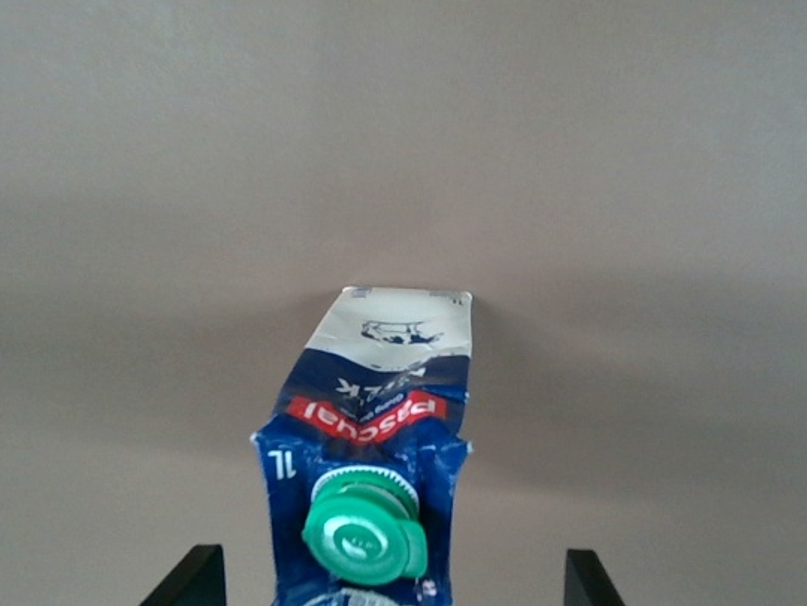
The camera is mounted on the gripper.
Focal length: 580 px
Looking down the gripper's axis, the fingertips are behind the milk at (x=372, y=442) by 0.5 inches.
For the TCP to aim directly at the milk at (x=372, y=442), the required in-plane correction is 0.3 inches to the left and 1.2 inches up.
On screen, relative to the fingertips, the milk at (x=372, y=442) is higher.
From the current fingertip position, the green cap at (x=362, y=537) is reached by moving 0.4 inches to the left, 0.4 inches up and 0.3 inches back.
